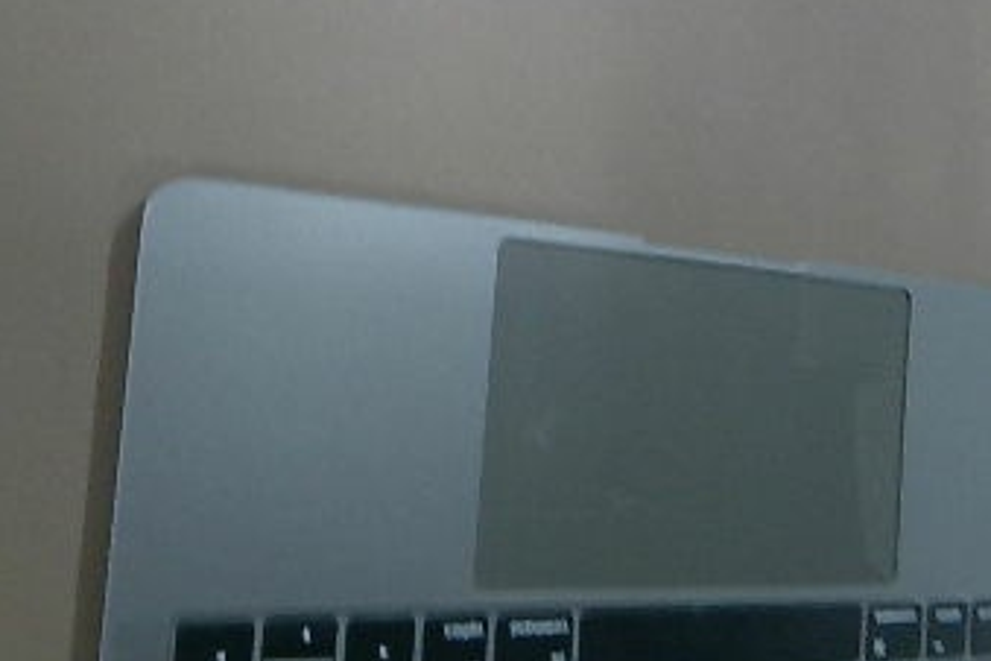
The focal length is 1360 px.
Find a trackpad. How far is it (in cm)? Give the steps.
Position in the image: (688, 440)
Edges: (684, 587), (706, 260)
Apparent size = √((706 − 684)² + (587 − 260)²) = 328 px
Real size ≈ 8.6 cm
Distance = focal length × real size ÷ apparent size = 1360 × 8.6 ÷ 328 = 35.7 cm
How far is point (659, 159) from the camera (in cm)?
36.5
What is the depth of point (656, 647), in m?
0.35
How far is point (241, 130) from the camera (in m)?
0.31
